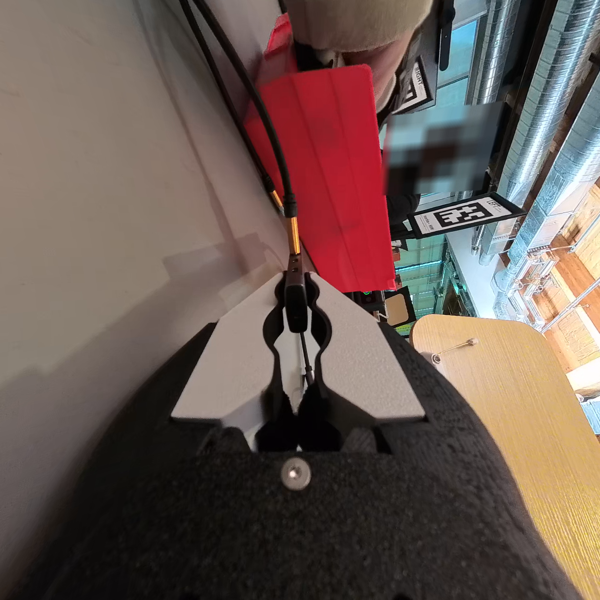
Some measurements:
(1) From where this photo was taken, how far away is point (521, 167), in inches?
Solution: 131.1 in.
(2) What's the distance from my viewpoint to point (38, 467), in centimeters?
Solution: 6.0 cm.
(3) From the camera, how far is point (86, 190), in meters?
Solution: 0.081 m.
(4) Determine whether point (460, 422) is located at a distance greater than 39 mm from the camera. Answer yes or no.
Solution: Yes.
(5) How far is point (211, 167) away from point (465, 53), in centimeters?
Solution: 604.0 cm.
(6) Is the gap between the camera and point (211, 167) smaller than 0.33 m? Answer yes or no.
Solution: Yes.
